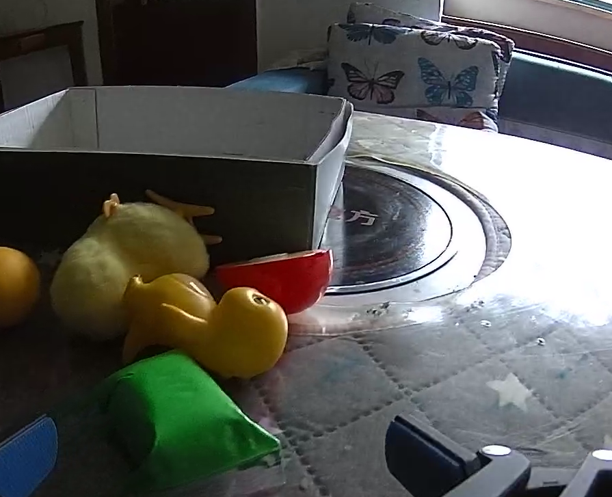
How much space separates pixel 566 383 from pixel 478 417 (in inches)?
2.73

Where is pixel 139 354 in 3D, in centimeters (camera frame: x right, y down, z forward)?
(-7.7, 4.9, 22.4)

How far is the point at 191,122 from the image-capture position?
0.469 meters

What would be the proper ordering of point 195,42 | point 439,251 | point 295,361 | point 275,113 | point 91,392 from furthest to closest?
point 195,42
point 275,113
point 439,251
point 295,361
point 91,392

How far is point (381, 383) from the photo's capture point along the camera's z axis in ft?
0.796

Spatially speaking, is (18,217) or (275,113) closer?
(18,217)

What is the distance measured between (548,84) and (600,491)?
1.996m

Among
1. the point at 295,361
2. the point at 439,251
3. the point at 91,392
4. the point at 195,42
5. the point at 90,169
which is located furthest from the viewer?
the point at 195,42

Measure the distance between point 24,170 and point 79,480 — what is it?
20.9 cm

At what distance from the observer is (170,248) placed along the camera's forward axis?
24.9 cm

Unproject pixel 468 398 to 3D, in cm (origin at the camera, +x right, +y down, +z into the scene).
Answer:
(8.3, 7.2, 23.7)

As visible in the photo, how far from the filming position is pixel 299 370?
0.246m

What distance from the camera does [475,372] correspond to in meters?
0.254

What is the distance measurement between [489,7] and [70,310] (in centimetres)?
275.0

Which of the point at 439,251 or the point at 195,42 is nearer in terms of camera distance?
the point at 439,251

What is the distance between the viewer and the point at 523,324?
0.299 m

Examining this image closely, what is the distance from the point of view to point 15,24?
221.0cm

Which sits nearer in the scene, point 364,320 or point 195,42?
point 364,320

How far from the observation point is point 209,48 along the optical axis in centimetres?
225.0

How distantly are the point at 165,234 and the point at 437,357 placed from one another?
0.158 meters

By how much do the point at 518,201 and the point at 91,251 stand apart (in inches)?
16.76

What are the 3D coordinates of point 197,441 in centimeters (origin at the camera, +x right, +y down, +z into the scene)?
(-3.6, 6.6, 16.2)

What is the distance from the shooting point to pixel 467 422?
0.222 m
